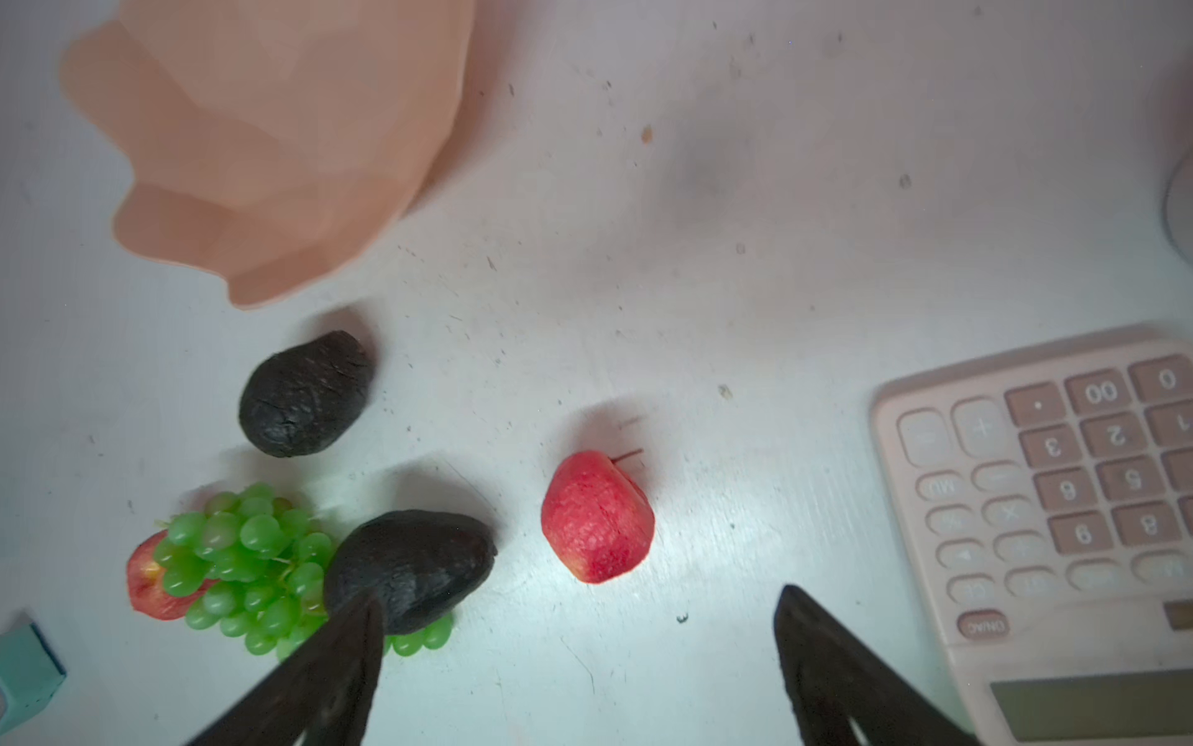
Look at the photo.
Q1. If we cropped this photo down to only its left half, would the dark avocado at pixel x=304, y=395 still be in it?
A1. yes

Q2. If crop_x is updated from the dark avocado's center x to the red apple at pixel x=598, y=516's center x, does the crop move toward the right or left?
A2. right

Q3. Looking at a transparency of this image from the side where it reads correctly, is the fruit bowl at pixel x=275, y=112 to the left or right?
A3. left

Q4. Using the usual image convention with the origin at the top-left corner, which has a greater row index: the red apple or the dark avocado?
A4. the red apple

